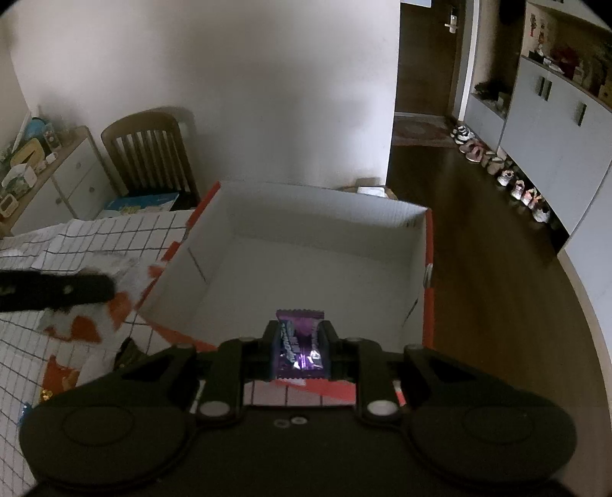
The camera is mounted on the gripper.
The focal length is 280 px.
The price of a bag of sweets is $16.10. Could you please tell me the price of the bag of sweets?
The bag of sweets costs $16.10.
Which has the larger depth value, the box @ x=325, y=245 or the spot at x=511, y=184? Answer in a sentence.
I'd go with the spot at x=511, y=184.
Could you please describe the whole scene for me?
A black gripper holds a small purple packet in front of an open white box with red edges, which rests on a white cloth with a dark grid pattern. Behind it are a wooden chair, a pale wall and a white cabinet with assorted items on top. To the right, a dark wooden floor leads past a row of shoes and white cupboards towards a door.
Determine the distance from the box @ x=325, y=245 to the small purple candy wrapper @ x=300, y=340. In centimeters, please. No need to be exact. Tell me briefly.
approx 28 centimetres
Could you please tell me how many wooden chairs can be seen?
There is one wooden chair.
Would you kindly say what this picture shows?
It shows a robot gripper holding a small shiny packet by an open box on a table inside a home.
Tell me the distance from the viewpoint to the small purple candy wrapper @ x=300, y=340. In centimeters, please. No need to be exact. Answer in a sentence.
I'd say 13 centimetres.
Where along the depth axis is the spot at x=56, y=236, counting from the camera in centimeters? No need to be exact. Tell me briefly.
Maybe 48 centimetres.
